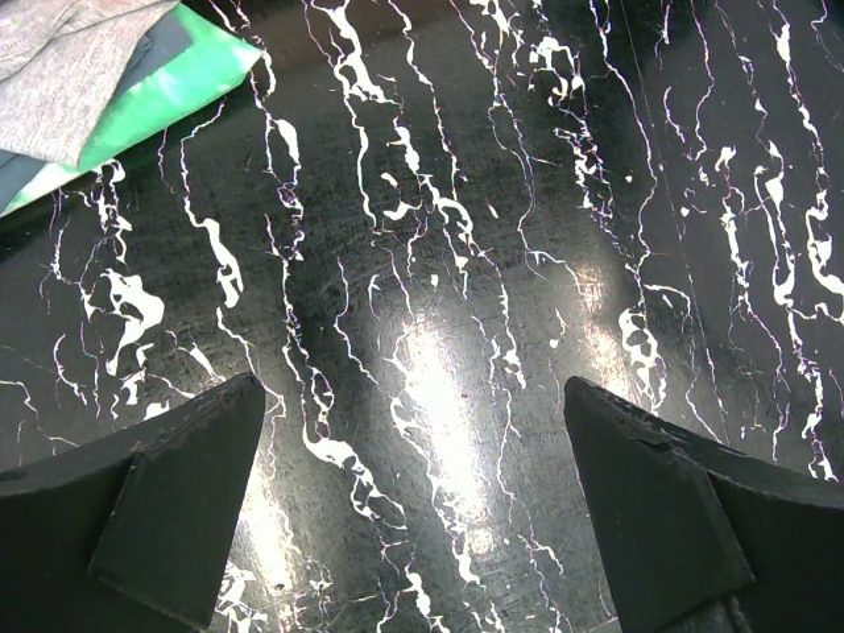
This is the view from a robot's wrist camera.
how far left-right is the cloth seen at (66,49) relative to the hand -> 6.6 in to the left.
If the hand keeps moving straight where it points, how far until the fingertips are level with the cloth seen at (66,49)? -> 6.7 in.
